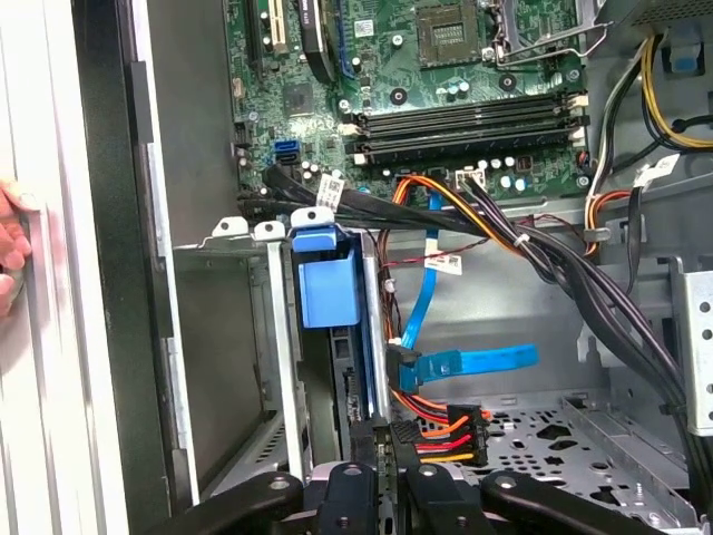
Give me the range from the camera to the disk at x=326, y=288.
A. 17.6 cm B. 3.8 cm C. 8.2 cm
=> A. 17.6 cm
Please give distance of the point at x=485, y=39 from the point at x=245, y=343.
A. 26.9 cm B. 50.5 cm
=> A. 26.9 cm
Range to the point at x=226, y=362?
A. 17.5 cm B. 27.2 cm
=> B. 27.2 cm
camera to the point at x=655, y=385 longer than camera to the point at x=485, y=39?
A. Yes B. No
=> B. No
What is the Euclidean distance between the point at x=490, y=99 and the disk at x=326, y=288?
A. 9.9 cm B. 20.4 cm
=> B. 20.4 cm
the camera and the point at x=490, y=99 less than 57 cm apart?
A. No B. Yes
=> B. Yes
